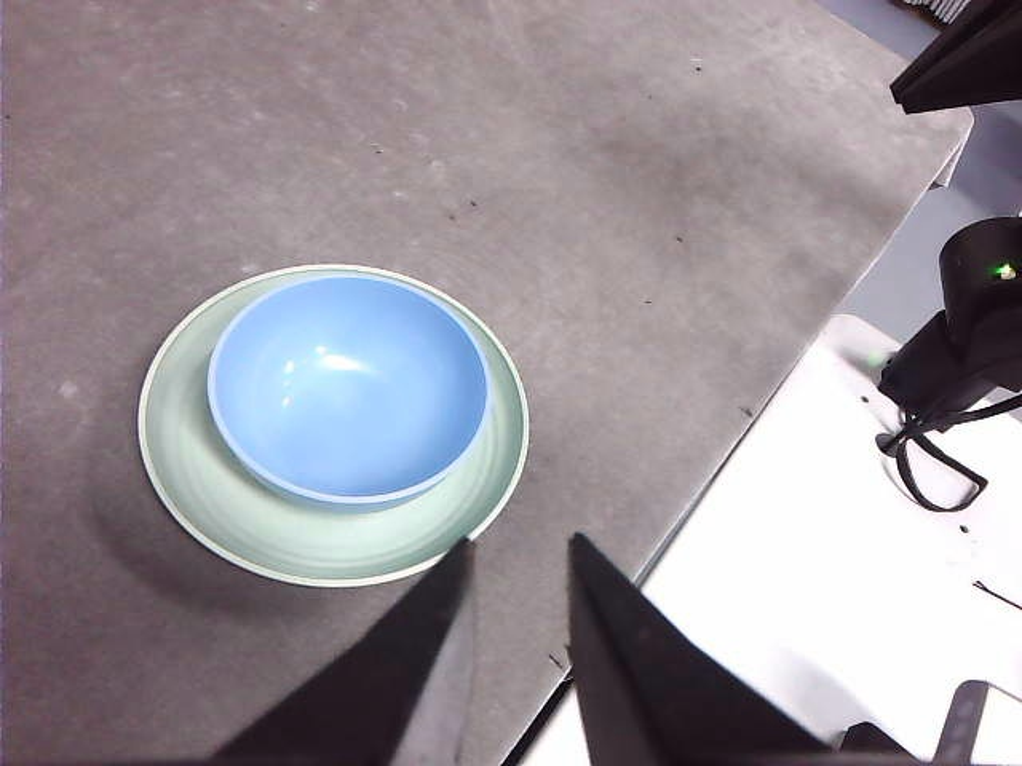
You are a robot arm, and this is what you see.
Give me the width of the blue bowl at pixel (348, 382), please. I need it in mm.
Around 142 millimetres
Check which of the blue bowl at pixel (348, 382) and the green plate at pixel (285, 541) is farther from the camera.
The blue bowl
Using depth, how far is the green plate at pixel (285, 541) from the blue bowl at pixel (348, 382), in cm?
Around 10.0 centimetres
